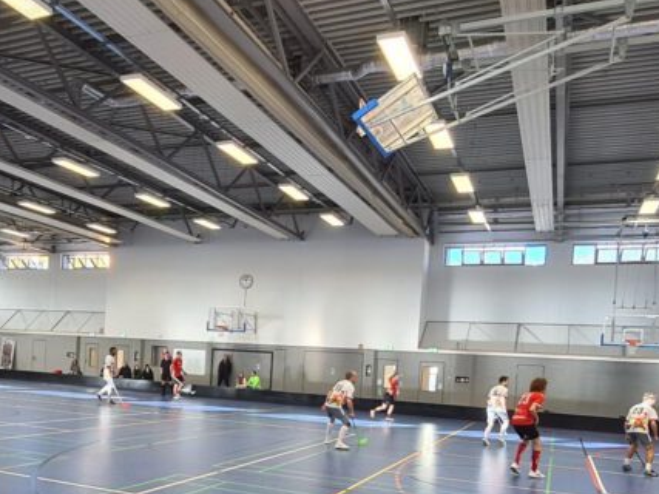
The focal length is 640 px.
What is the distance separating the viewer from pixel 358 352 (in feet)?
91.0

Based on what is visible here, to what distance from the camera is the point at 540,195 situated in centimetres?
2087

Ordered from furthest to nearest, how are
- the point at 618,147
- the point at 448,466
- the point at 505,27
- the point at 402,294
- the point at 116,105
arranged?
the point at 402,294 → the point at 618,147 → the point at 116,105 → the point at 448,466 → the point at 505,27

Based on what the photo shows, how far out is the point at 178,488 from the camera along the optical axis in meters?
8.92

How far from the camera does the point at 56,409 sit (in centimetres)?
1904

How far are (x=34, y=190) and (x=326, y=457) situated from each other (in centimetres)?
1929

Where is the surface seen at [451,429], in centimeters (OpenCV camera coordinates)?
(413, 647, 2177)

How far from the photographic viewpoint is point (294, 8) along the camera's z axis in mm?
11708

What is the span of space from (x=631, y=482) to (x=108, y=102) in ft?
48.4

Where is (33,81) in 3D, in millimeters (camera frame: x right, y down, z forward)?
(-6708, -3548, 14650)

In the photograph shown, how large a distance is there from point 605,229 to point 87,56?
20.8m

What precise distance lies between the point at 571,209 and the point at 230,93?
17.5 meters

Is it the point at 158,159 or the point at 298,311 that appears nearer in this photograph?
the point at 158,159

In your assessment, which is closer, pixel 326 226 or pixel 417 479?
pixel 417 479

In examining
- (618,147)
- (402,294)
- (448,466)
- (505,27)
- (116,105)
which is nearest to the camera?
(505,27)

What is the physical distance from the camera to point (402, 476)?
1142 cm

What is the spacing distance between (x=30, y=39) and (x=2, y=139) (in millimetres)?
8409

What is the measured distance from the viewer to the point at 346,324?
28145mm

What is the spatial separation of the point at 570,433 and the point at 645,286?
21.8 ft

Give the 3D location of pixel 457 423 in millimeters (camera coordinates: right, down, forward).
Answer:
(4898, 7069, 24622)

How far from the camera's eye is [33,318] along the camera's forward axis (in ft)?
116

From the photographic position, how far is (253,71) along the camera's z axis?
1152 cm

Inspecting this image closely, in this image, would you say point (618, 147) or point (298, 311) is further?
point (298, 311)
